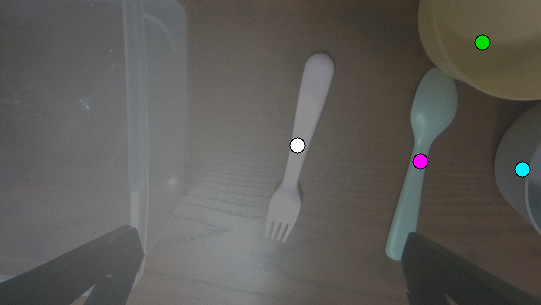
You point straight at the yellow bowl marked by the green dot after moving 6.1 inches to the right and 2.4 inches up.
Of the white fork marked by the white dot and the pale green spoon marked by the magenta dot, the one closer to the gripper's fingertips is the white fork.
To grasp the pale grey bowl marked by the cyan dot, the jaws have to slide right.
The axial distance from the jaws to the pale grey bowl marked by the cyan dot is 3.3 inches.
